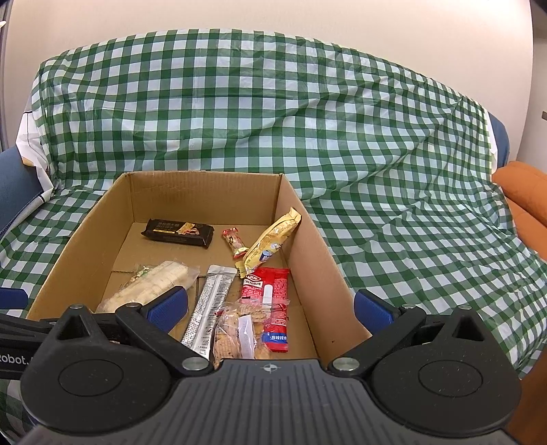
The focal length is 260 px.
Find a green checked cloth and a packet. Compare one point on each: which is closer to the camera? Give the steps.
Green checked cloth: pixel (384, 155), depth ~ 64.1 cm
Packet: pixel (270, 241), depth ~ 35.4 cm
Compare the depths: 35.4 < 64.1
Closer: packet
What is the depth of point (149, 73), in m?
0.532
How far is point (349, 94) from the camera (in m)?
0.643
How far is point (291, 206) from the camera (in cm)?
38.5
